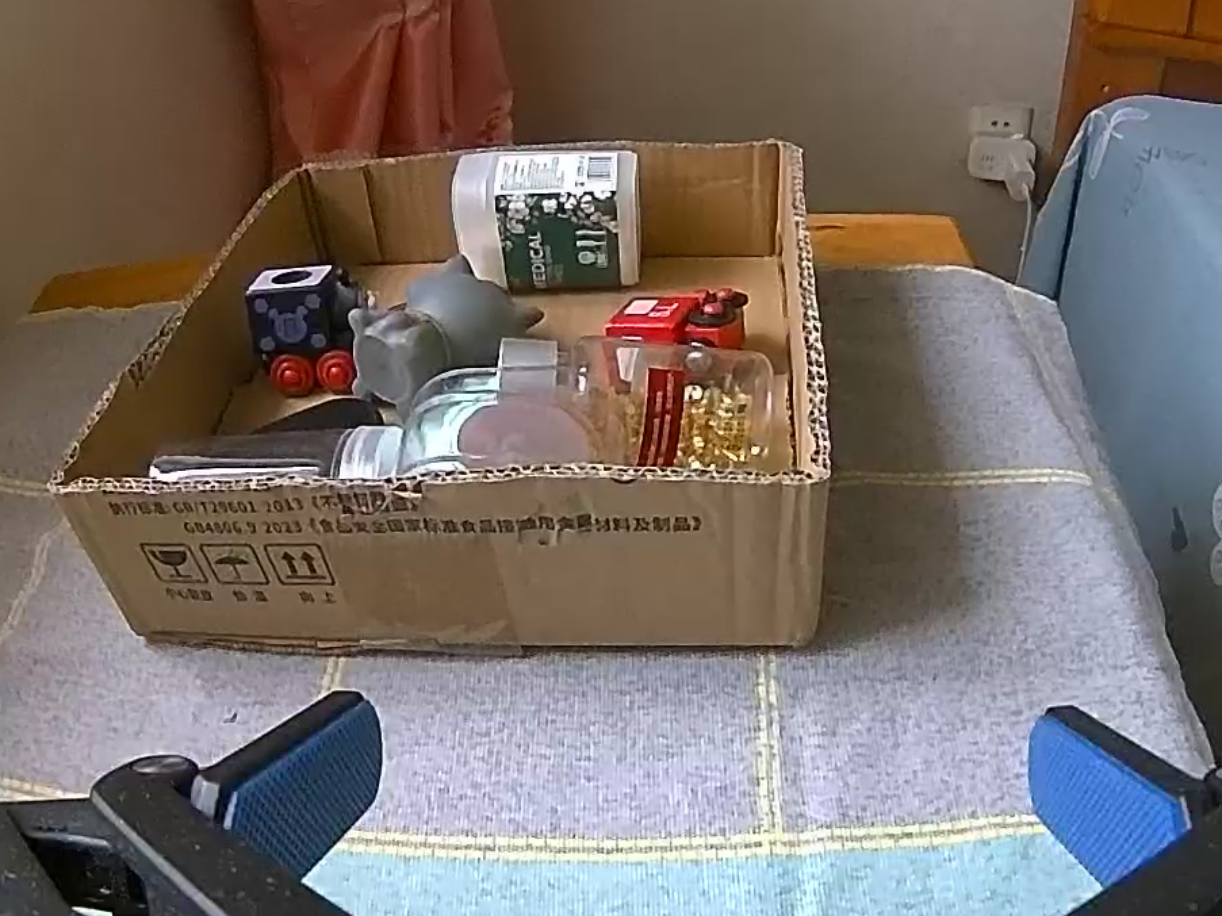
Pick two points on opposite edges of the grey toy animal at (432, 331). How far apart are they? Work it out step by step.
True span: about 7.0 cm
Opposite edges: (356, 372), (506, 292)
Span in pixels = sqrt((506 - 356)^2 + (372 - 292)^2) = 170 px
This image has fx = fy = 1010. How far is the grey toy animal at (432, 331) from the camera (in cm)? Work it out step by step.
Distance = focal length * true span / span in pixels = 1010 * 7.0 / 170 = 41.6 cm
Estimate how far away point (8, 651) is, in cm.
32.4
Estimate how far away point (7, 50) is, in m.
0.520
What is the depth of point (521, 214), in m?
0.434
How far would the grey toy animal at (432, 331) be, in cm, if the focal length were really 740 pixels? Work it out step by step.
Distance = focal length * true span / span in pixels = 740 * 7.0 / 170 = 30.5 cm
